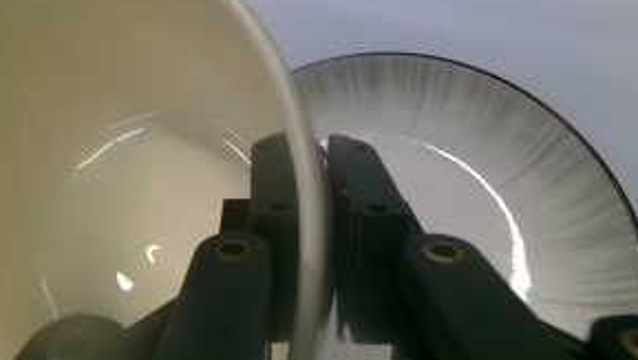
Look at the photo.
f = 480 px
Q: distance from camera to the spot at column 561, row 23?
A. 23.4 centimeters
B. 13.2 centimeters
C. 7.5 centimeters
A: A
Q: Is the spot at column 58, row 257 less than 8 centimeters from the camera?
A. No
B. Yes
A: A
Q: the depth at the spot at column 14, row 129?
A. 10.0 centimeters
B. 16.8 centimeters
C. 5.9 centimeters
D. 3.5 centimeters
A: B
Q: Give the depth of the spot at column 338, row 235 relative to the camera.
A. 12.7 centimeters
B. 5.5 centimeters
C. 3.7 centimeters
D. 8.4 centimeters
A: D
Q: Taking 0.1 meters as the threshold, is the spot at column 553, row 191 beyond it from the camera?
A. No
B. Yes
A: B
